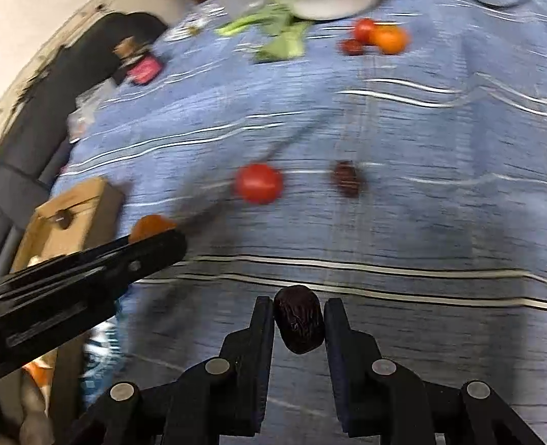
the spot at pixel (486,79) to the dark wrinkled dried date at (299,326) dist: 21.0 cm
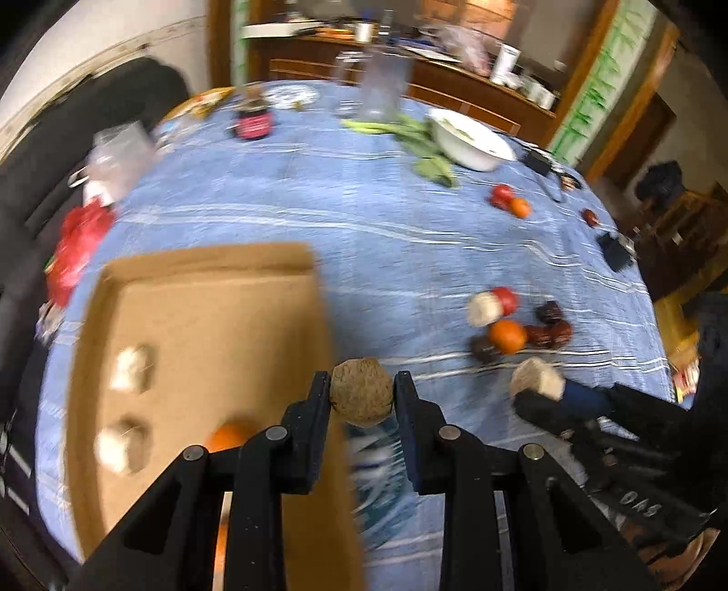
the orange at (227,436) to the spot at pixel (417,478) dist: 12.5 cm
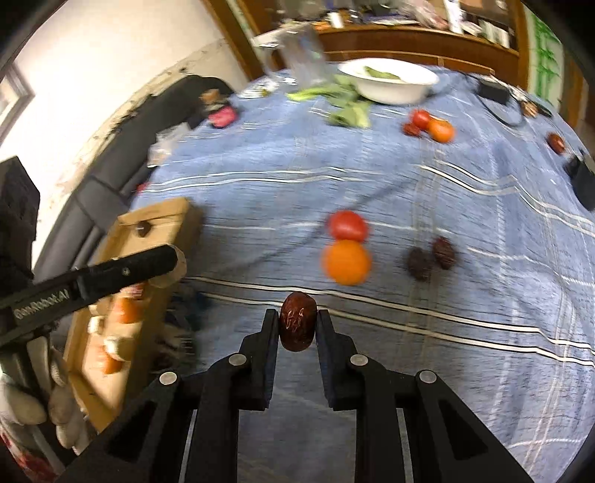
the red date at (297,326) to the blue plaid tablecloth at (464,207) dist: 18.5 cm
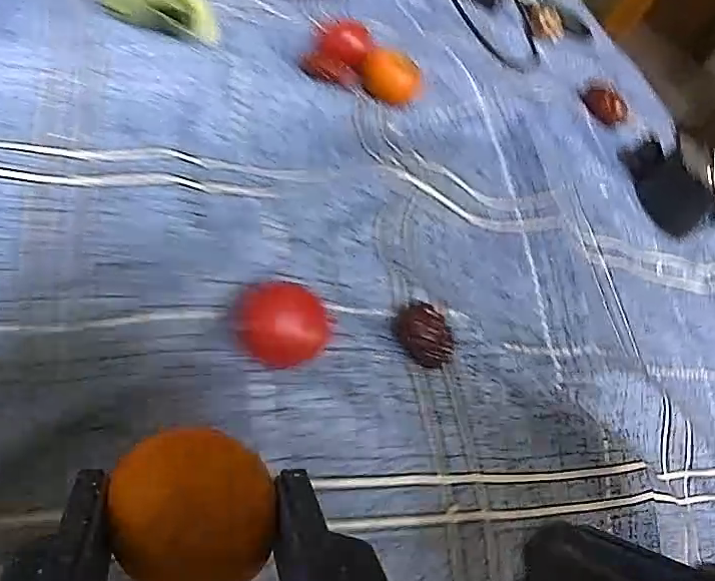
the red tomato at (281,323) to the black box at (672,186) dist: 34.7 cm
